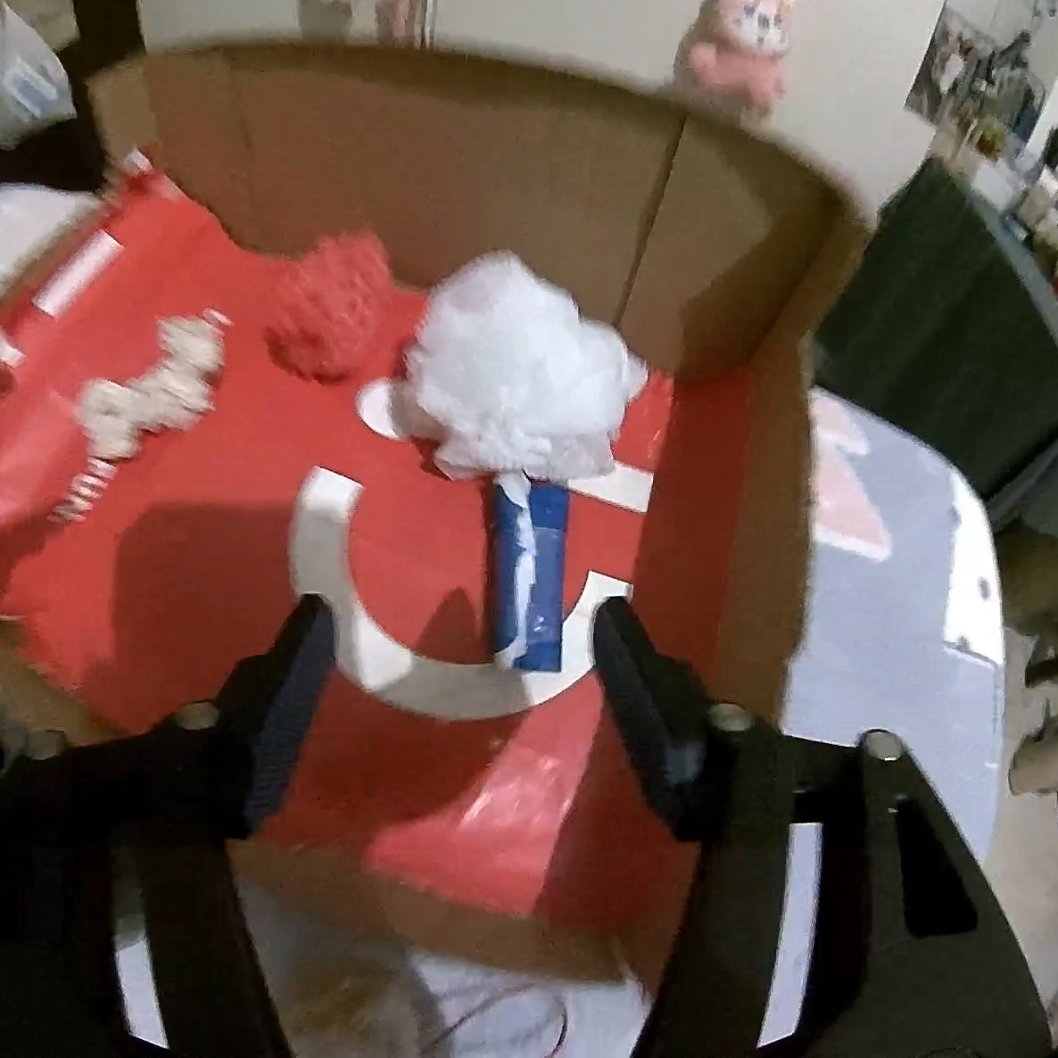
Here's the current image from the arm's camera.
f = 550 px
For moving the box seen at (684, 230) to the blue tube, state the direction in the image: up or down.
A. up B. down
B
From this view, does the blue tube appear narrower than 1 cm?
A. No B. Yes
A
